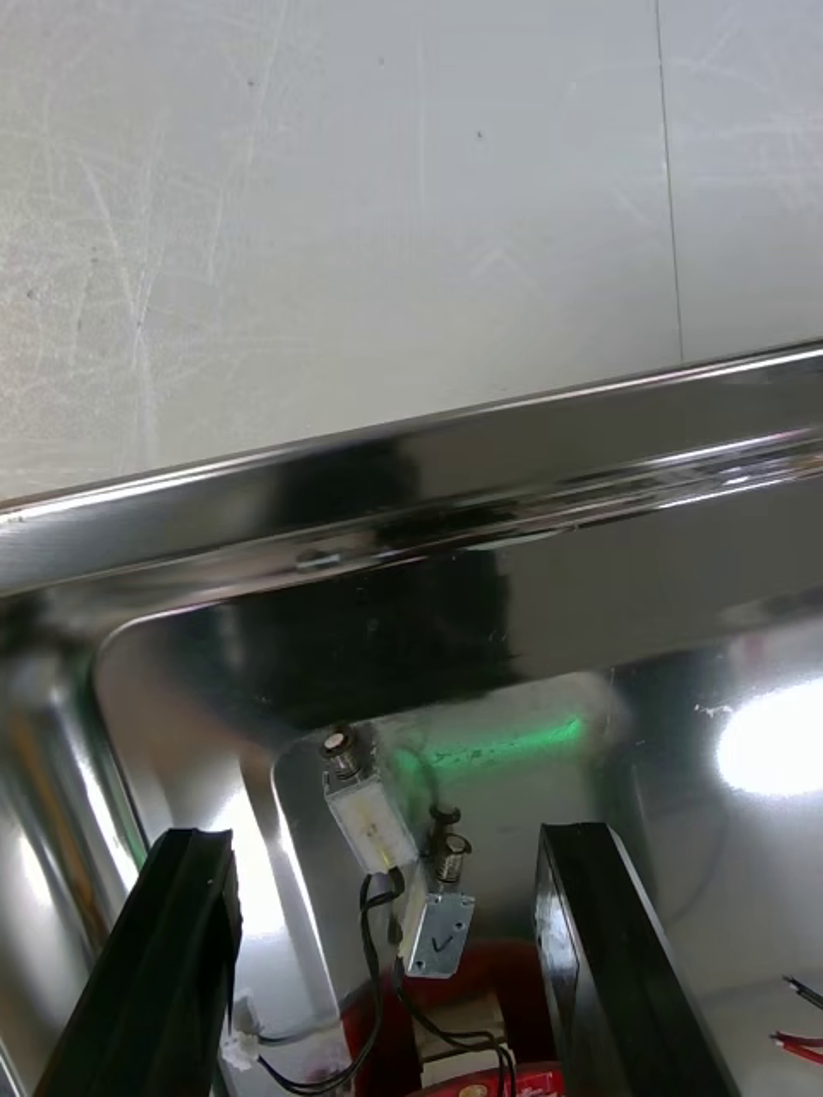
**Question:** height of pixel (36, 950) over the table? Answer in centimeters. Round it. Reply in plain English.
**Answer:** Relative to the table, the height of pixel (36, 950) is 2 cm.

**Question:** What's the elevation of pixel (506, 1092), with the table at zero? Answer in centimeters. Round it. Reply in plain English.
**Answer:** Relative to the table, the height of pixel (506, 1092) is 2 cm.

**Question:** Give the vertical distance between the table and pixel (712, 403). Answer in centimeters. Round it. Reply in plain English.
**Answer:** Relative to the table, the height of pixel (712, 403) is 3 cm.

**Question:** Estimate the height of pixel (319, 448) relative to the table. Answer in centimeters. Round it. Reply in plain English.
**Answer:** Pixel (319, 448) is 3 cm above the table.

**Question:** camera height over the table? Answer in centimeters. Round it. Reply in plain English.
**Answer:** The camera is 12 cm above the table.

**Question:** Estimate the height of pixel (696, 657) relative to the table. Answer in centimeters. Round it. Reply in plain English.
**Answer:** Pixel (696, 657) is 0 cm above the table.

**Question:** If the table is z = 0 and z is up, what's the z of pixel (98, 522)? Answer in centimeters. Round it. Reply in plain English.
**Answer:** Measured up from the table, pixel (98, 522) is at 3 cm.

